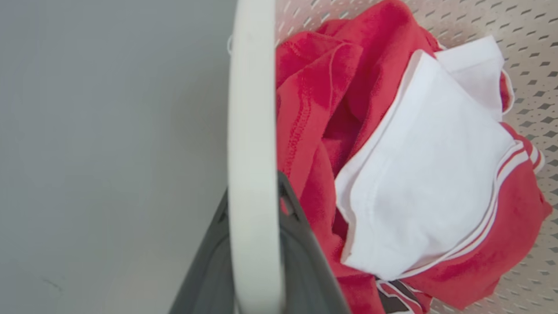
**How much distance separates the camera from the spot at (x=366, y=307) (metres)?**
0.137 metres

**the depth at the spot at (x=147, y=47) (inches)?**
7.8 inches

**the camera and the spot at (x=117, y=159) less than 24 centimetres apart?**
yes

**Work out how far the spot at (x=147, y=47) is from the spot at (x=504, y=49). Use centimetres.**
25.6 centimetres

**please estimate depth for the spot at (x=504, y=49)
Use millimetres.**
212 millimetres

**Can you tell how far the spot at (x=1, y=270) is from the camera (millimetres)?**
162 millimetres

